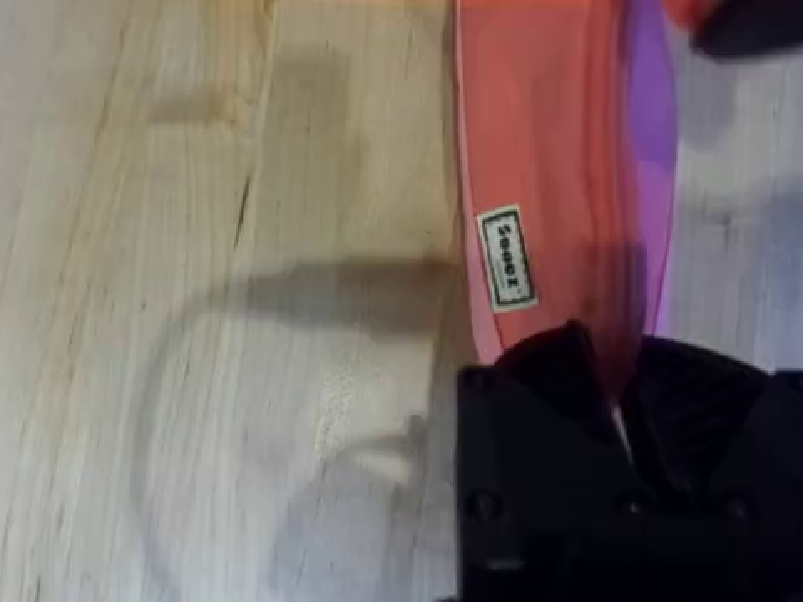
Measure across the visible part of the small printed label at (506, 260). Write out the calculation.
True size ≈ 3.4 cm
Endpoints: (496, 209), (516, 309)
Size in the image = √((516 − 496)² + (309 − 209)²) = 102 px
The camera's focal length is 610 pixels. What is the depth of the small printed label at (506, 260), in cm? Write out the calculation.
Depth = focal length × true size ÷ size in the image = 610 × 3.4 ÷ 102 = 20.3 cm
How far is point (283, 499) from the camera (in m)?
0.248
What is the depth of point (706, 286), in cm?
26.5
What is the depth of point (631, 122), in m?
0.176
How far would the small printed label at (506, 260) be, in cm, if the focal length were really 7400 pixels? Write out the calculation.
Depth = focal length × true size ÷ size in the image = 7400 × 3.4 ÷ 102 = 246.7 cm
